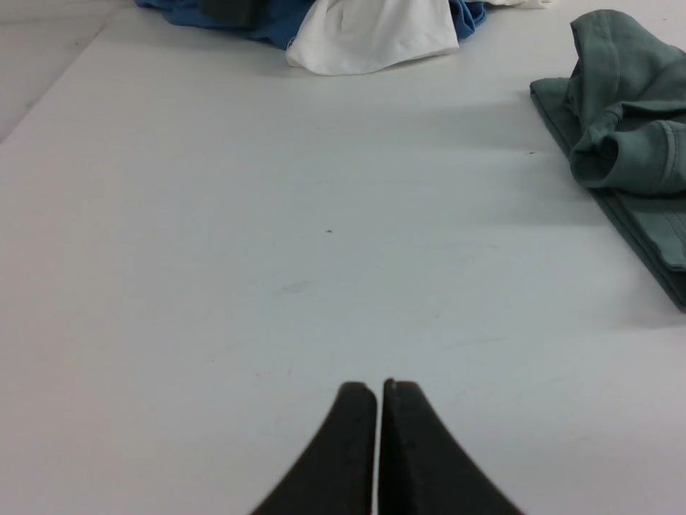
Question: Figure out whether point column 226, row 270 or point column 344, row 31 is nearer the camera.
Answer: point column 226, row 270

Question: Could you estimate how far point column 391, row 28 is from the camera? Use cm. No need to be exact. Number only.
Answer: 53

Question: How far off is point column 426, row 136 from whoever took this picture? Use cm. No need to be exact. Number only.
Answer: 44

Question: So which is further, point column 128, row 26 or point column 118, row 355?
Answer: point column 128, row 26

Question: For this image, is point column 391, row 326 less than 20 cm away from the camera? (Y/N)
Answer: N

Question: distance point column 426, row 136 and point column 226, row 270
Use cm. No need to be exact. Number only.
Answer: 17

